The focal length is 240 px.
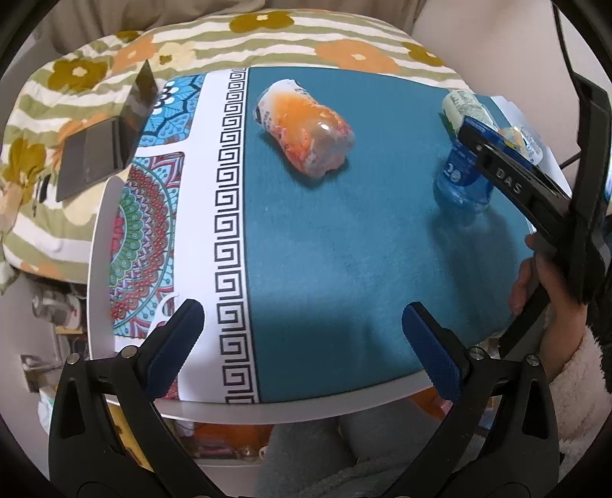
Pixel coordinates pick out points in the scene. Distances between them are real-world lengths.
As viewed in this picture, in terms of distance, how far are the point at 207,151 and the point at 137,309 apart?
6.48 inches

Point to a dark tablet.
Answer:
(111,137)

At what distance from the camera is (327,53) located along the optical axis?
0.603 m

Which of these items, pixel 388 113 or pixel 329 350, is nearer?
pixel 329 350

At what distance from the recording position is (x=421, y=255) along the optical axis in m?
0.199

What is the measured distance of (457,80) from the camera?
61.0 centimetres

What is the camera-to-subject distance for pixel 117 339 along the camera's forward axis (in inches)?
5.52

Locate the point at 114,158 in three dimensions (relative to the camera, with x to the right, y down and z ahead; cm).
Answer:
(-46.4, -19.1, 41.6)

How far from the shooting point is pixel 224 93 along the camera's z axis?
0.811ft

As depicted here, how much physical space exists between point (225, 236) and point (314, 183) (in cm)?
9.3

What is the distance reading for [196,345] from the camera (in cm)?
15.5

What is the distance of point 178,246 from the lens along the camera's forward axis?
0.180 metres

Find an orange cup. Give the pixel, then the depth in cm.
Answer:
[304,128], 17.1 cm

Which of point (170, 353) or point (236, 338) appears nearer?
point (170, 353)

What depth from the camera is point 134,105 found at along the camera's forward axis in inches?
18.44

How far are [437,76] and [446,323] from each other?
35.26 inches

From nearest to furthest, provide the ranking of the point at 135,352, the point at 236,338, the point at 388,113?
the point at 135,352
the point at 236,338
the point at 388,113

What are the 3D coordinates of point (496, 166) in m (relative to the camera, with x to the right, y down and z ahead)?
(0.128, -0.046, 0.112)

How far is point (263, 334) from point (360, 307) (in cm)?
7.9
